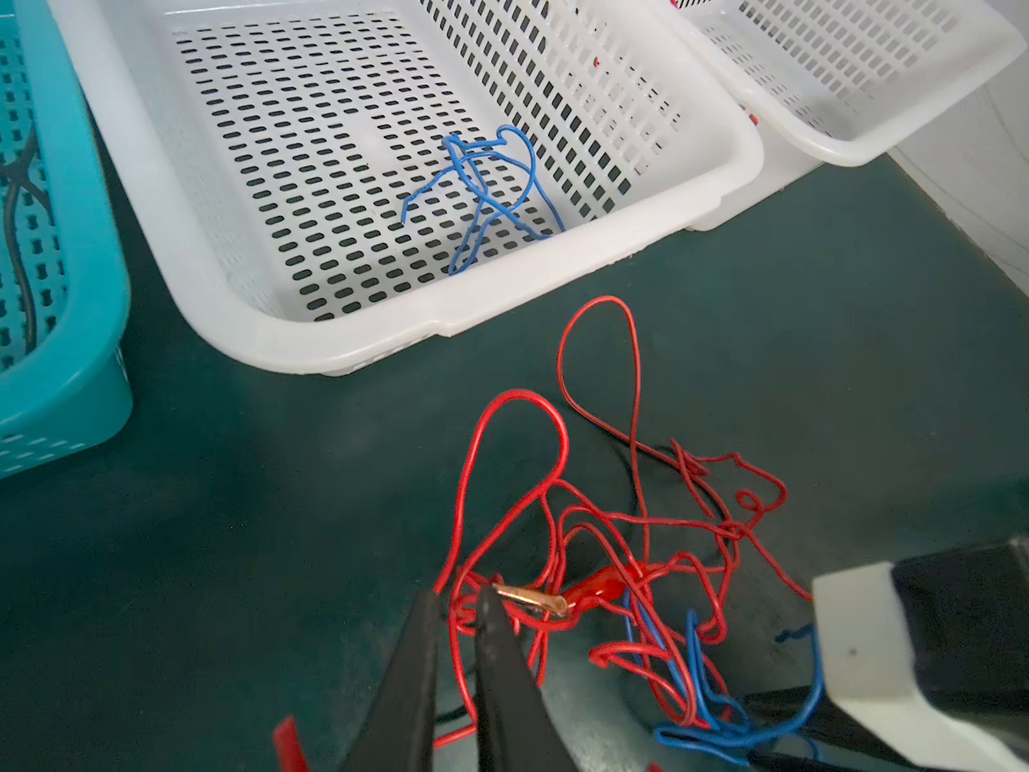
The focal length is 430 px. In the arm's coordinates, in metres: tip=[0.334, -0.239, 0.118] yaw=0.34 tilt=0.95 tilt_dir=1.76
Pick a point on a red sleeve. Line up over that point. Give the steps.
Red sleeve: at (597, 592)
Going straight down, the gripper lands at: (400, 611)
Error right in the picture ≈ 0.087 m
Error up in the picture ≈ 0.006 m
Picture right, in the arm's axes = (cos(yaw), sin(yaw)) = (cos(0.34), sin(0.34)) = (0.943, 0.333)
Picture up, in the arm's axes = (-sin(yaw), cos(yaw)) = (-0.333, 0.943)
Move = error right × picture right + error up × picture up = 0.087 × (0.943, 0.333) + 0.006 × (-0.333, 0.943) = (0.080, 0.035) m
Goal = tip + move = (0.334, -0.239) + (0.080, 0.035) = (0.414, -0.204) m
Distance to move = √(0.080² + 0.035²) = 0.087 m
Lined up already (within 0.02 m)? 0.087 ≥ 0.02, so no
